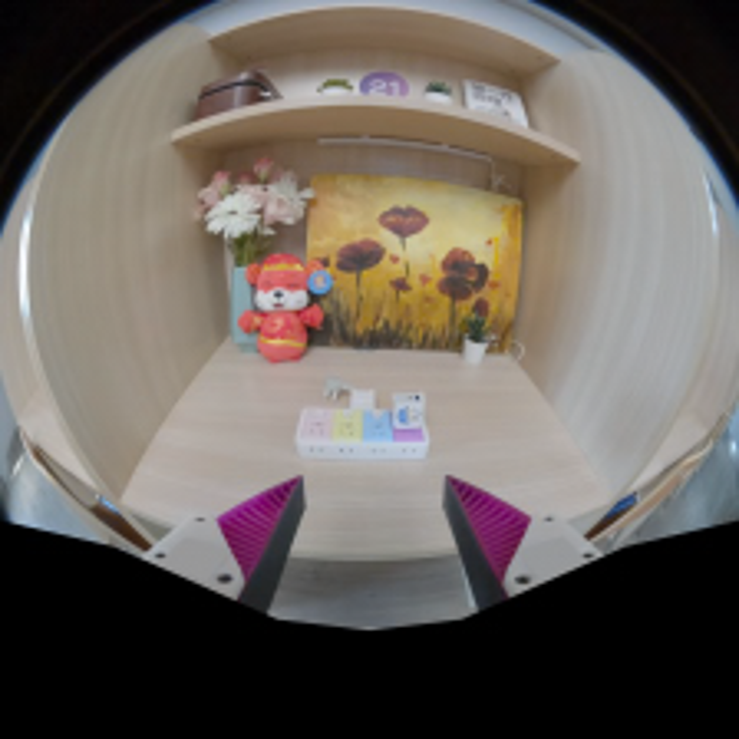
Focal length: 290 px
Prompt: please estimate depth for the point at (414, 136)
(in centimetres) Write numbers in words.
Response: Forty-six centimetres.

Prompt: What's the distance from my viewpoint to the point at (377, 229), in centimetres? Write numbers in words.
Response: Fifty-seven centimetres.

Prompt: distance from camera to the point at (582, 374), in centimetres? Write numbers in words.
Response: Forty-one centimetres.

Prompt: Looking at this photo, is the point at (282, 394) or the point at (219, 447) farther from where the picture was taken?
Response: The point at (282, 394).

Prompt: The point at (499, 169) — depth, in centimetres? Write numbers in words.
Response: Fifty-two centimetres.

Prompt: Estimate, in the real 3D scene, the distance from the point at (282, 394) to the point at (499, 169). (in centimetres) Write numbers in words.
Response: Seventy-two centimetres.

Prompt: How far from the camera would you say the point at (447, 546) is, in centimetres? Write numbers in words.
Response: Twenty-eight centimetres.

